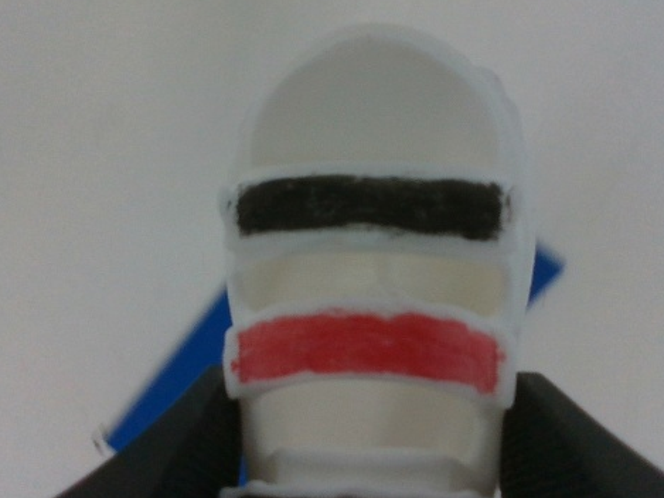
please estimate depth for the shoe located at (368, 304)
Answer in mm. 91 mm
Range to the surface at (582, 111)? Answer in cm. 22.0 cm
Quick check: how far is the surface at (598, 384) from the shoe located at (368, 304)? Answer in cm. 17.3 cm
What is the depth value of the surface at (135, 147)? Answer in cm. 25.6 cm
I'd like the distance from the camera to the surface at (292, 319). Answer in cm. 9.2 cm
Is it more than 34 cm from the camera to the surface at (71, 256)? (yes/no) No
